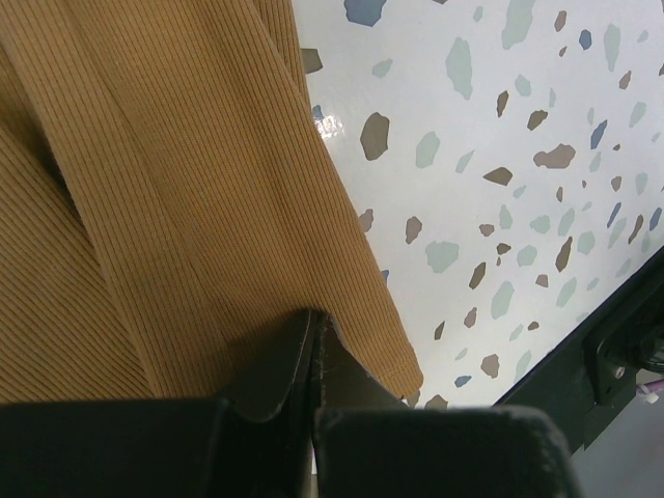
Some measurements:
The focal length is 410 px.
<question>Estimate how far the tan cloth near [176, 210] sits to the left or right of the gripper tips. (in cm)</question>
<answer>left 3.9 cm</answer>
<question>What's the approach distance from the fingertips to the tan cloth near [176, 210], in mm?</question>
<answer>about 7 mm</answer>
